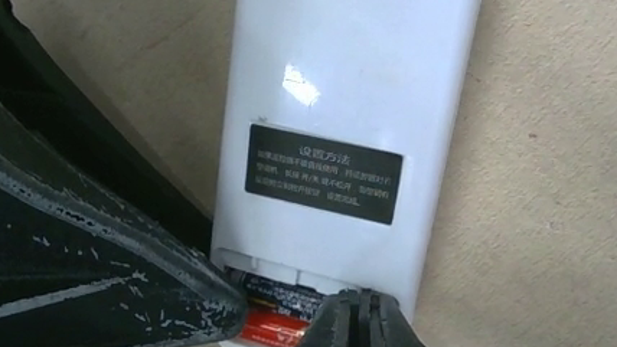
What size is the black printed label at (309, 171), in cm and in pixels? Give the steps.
True size ~ 3.7 cm
Edges: (248, 159), (397, 190)
Size in pixels = sqrt((397 - 248)**2 + (190 - 159)**2) = 152 px
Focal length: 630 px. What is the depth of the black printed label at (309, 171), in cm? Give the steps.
Depth = focal length * true size / size in pixels = 630 * 3.7 / 152 = 15.3 cm
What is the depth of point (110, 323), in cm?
14.1
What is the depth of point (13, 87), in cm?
12.6
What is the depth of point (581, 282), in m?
0.157
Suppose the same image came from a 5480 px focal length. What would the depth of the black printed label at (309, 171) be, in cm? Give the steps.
Depth = focal length * true size / size in pixels = 5480 * 3.7 / 152 = 133.4 cm
